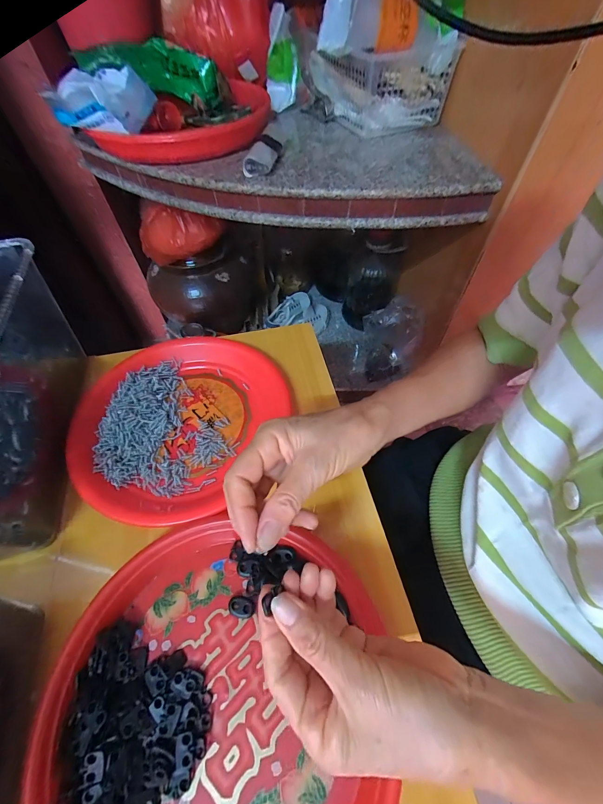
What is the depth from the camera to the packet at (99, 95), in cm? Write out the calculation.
Opposite edges: (42, 93), (155, 106)
Actual span parallel to the image plane ≈ 17.9 cm
Span in the image = √((155 − 42)² + (106 − 93)²) = 114 px
Focal length ≈ 320 px
Depth = focal length × actual span ÷ span in the image = 320 × 17.9 ÷ 114 = 50.2 cm
